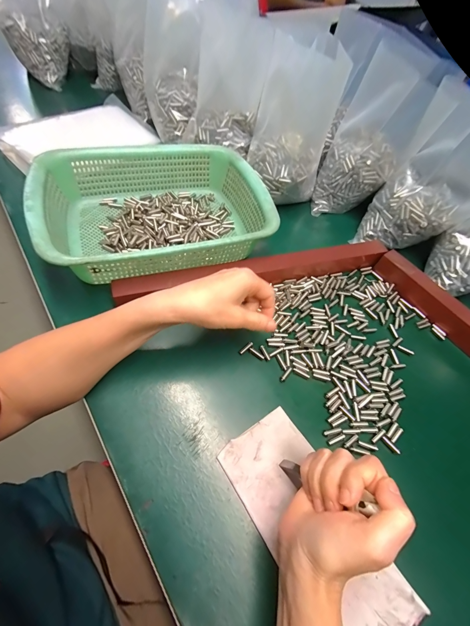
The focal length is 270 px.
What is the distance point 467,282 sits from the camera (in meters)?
0.39

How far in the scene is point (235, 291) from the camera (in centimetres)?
25.8

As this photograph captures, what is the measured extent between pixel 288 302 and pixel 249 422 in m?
0.17

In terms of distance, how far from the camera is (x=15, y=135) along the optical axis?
48.6 cm

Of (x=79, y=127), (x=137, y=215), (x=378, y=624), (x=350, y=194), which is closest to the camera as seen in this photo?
(x=378, y=624)

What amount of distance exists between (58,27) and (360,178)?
71.2 centimetres

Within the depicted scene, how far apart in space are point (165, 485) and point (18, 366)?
176 mm

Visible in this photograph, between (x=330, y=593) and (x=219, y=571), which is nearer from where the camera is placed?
(x=330, y=593)

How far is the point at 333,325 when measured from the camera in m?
0.37

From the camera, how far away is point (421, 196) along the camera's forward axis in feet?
1.34

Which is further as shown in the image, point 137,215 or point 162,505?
point 137,215

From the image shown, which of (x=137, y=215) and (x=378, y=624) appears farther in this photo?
(x=137, y=215)

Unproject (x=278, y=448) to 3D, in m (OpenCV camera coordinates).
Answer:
(0.045, 0.142, 0.282)

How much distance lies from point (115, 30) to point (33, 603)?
0.84m

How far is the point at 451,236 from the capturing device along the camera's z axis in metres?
0.40

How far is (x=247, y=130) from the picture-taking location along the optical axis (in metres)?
0.46

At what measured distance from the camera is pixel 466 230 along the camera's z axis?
0.39 metres

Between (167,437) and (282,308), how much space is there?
214mm

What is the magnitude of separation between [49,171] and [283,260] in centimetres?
33.6

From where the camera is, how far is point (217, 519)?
9.65 inches

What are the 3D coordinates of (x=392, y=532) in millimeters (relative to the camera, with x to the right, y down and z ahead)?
(96, 134, 164)

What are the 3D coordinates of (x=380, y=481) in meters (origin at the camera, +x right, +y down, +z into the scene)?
(0.103, 0.120, 0.192)

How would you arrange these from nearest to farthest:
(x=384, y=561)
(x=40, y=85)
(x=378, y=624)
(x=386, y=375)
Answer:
(x=384, y=561), (x=378, y=624), (x=386, y=375), (x=40, y=85)
